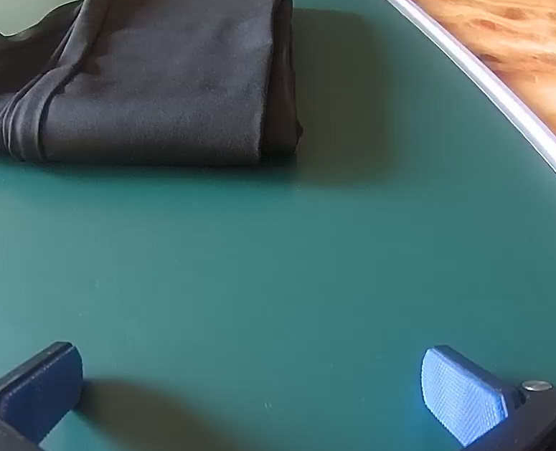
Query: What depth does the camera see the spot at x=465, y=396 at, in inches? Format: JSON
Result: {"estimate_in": 4.2}
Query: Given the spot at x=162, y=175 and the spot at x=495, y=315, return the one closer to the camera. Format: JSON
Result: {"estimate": "spot at x=495, y=315"}
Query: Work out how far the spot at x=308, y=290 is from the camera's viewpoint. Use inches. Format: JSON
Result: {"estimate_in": 7.1}
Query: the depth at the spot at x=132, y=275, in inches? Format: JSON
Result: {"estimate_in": 7.1}
